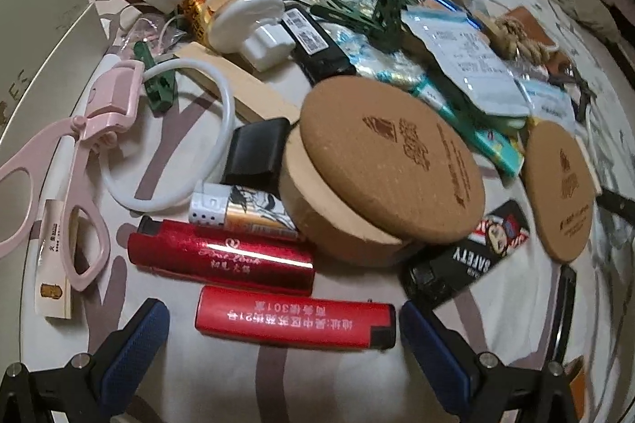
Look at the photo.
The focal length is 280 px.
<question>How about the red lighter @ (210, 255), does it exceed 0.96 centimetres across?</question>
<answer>Yes.</answer>
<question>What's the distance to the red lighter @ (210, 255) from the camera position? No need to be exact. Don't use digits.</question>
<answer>Eleven centimetres.</answer>
